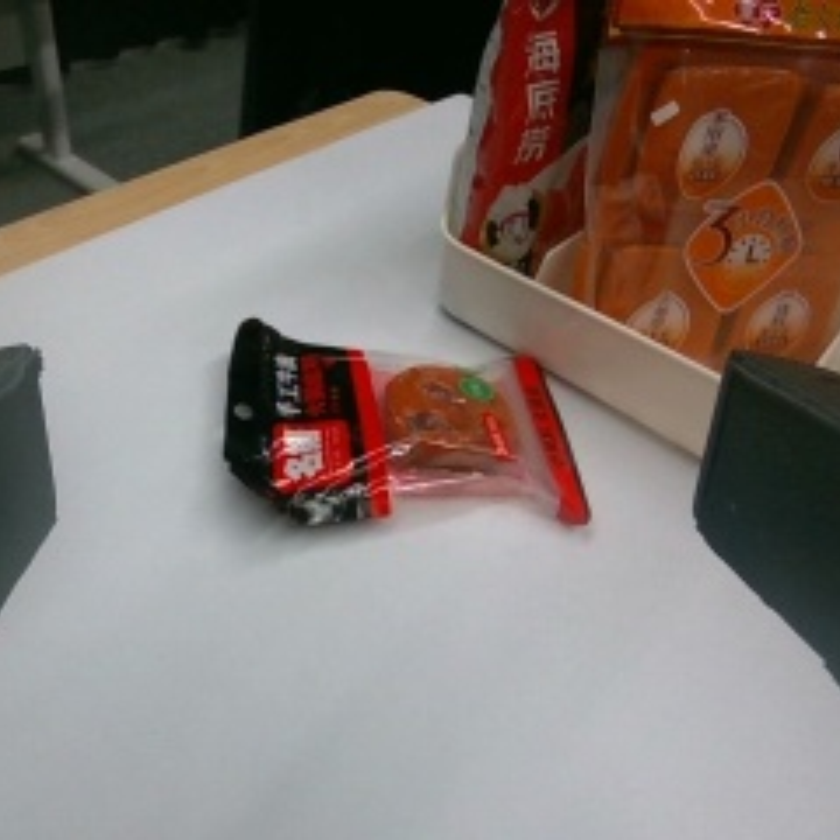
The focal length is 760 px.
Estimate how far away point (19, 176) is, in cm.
184.4
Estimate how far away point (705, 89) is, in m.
0.304
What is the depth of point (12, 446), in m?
0.077
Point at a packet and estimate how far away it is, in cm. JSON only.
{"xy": [362, 428], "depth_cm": 32.9}
